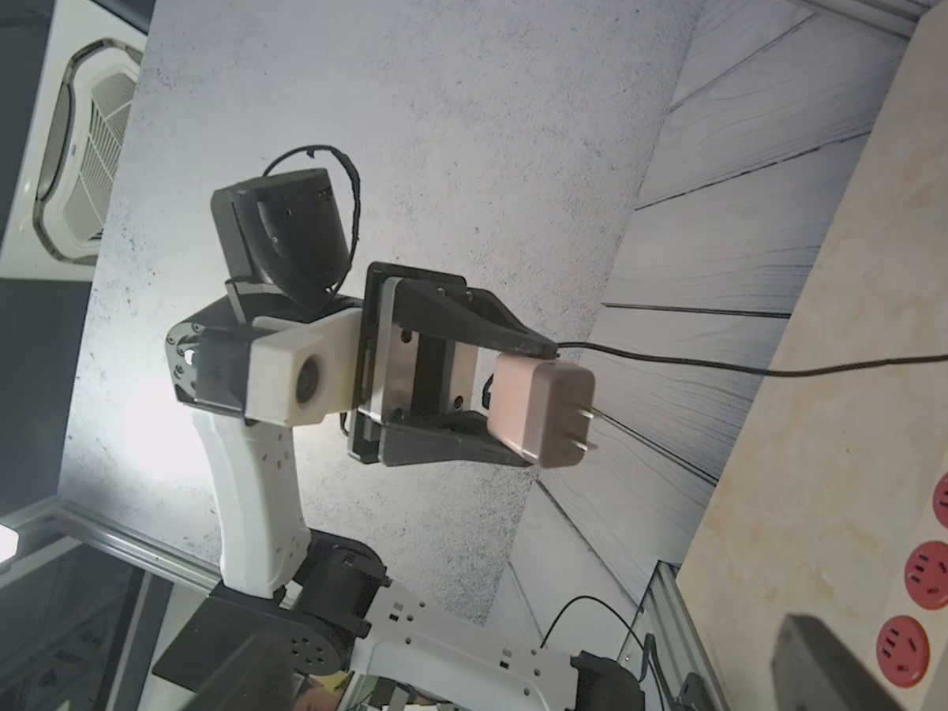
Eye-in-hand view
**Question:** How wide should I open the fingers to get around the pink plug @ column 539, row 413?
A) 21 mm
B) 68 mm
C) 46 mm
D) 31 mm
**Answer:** C)

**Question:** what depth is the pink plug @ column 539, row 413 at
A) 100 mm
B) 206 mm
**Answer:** B)

